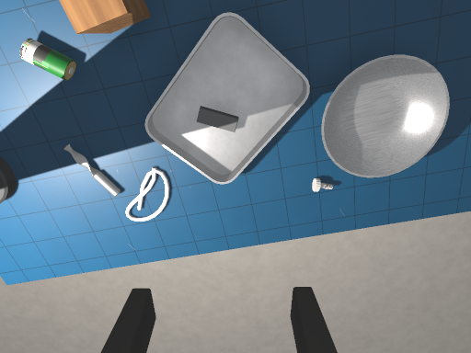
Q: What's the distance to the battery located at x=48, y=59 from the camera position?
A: 13.2 in.
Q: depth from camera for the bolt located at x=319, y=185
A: 16.3 in.
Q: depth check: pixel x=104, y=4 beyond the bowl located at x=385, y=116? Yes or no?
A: No.
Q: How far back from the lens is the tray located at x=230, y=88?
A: 14.6 in.
